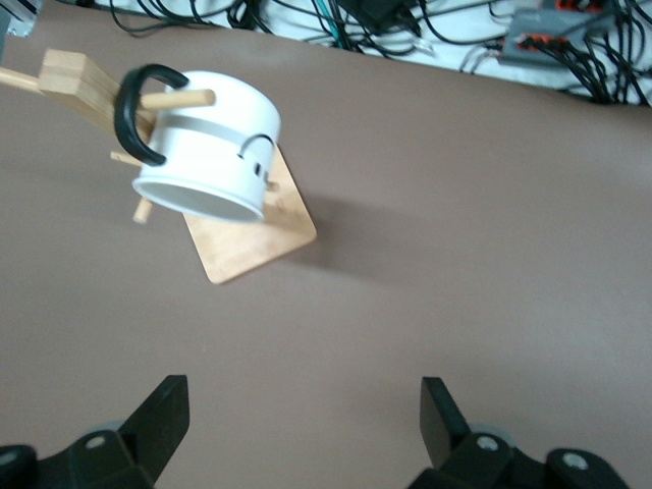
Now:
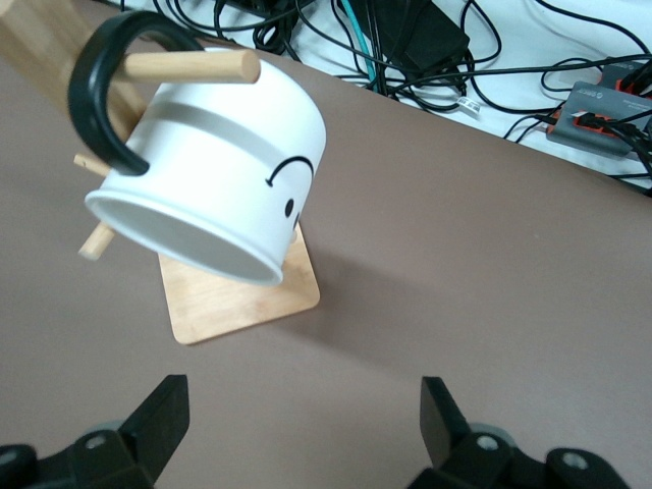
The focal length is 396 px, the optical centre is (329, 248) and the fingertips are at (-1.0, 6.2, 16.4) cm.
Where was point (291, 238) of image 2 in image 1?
[265, 189]
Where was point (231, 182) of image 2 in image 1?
[217, 160]
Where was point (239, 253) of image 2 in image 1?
[233, 204]
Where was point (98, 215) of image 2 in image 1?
[140, 193]
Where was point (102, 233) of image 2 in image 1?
[145, 205]
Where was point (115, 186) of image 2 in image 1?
[148, 174]
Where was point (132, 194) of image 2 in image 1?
[160, 177]
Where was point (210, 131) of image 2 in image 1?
[198, 130]
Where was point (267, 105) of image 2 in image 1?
[230, 106]
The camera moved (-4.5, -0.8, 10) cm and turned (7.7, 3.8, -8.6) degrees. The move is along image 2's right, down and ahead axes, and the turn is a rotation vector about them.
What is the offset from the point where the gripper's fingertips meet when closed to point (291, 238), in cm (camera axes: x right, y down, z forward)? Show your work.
Same point in image 1: (265, 189)
Lens distortion: small
Corrected for the turn = (265, 189) rotated by (-7.7, -3.8, 8.6) degrees = (244, 231)
Disparity in x = 244 − 291 = -47 px
Pixels from centre = 244 − 329 = -85 px
Depth = (focal length × move right − pixels from centre × move ahead) / disparity = (396 × (-4.5) − (-85) × 10) / (-47) = (-1782 − (-850)) / (-47) = -932 / (-47) = 19.8 cm
Right of the camera = (x − centre x) × depth / focal length = (291 − 329) × 19.8 / 396 = -1.9 cm
Down from the camera = (y − centre y) × depth / focal length = (238 − 248) × 19.8 / 396 = -0.5 cm
From the fingertips = (right, down, depth) − fingertips = (-1.9, -0.5, 19.8) − (-1.0, 6.2, 16.4) = (-0.9, -6.7, 3.4) cm
Would closing now pinch that exact spot? no
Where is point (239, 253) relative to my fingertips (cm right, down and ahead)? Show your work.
Same point in image 1: (233, 204)
Lens distortion: small
Corrected for the turn = (233, 204) rotated by (-7.7, -3.8, 8.6) degrees = (209, 241)
Disparity in x = 209 − 239 = -30 px
Pixels from centre = 209 − 329 = -120 px
Depth = (focal length × move right − pixels from centre × move ahead) / disparity = (396 × (-4.5) − (-120) × 10) / (-30) = (-1782 − (-1200)) / (-30) = -582 / (-30) = 19.4 cm
Right of the camera = (x − centre x) × depth / focal length = (239 − 329) × 19.4 / 396 = -4.4 cm
Down from the camera = (y − centre y) × depth / focal length = (253 − 248) × 19.4 / 396 = 0.2 cm
From the fingertips = (right, down, depth) − fingertips = (-4.4, 0.2, 19.4) − (-1.0, 6.2, 16.4) = (-3.4, -6.0, 3.0) cm
Would closing now pinch that exact spot? no
